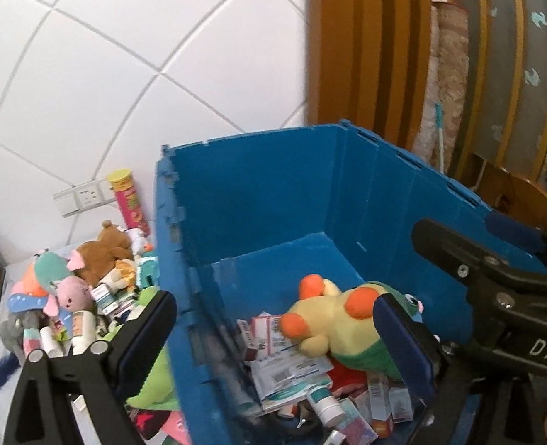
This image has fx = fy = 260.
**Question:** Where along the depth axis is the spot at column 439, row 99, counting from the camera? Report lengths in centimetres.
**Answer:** Its depth is about 84.2 centimetres.

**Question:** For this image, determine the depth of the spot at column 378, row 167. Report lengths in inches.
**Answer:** Depth: 18.2 inches.

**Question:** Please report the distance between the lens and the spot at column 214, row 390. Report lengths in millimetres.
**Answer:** It's about 121 millimetres away.

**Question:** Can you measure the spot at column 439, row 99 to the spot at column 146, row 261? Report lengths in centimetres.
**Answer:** I get 121.9 centimetres.

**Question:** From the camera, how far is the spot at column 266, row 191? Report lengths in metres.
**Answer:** About 0.569 metres from the camera.

